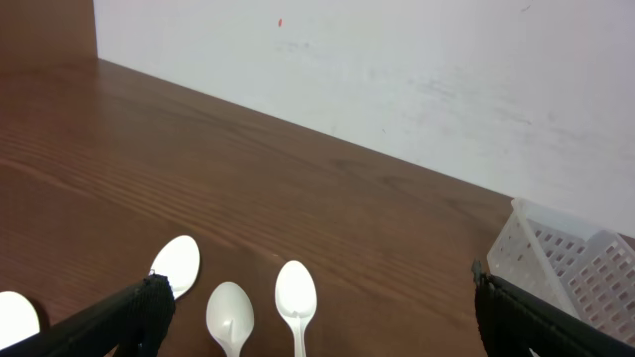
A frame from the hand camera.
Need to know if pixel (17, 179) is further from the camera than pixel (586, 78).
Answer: No
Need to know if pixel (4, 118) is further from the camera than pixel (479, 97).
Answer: No
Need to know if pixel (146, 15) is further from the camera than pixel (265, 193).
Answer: Yes
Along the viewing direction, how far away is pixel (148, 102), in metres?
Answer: 0.534 m
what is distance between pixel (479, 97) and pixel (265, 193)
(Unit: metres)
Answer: 0.382 m
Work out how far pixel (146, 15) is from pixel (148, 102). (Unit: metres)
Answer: 0.171 m
